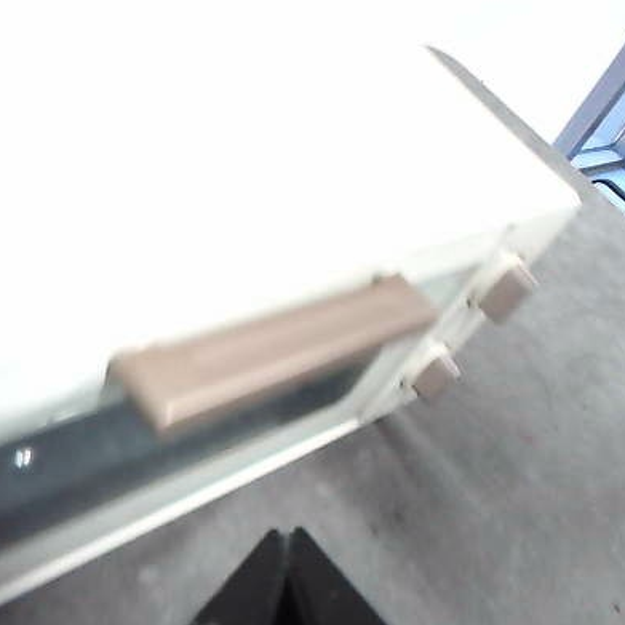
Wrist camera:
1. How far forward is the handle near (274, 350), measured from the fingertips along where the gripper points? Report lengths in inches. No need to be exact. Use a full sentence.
The gripper's remaining advance to be level with the handle near (274, 350) is 5 inches.
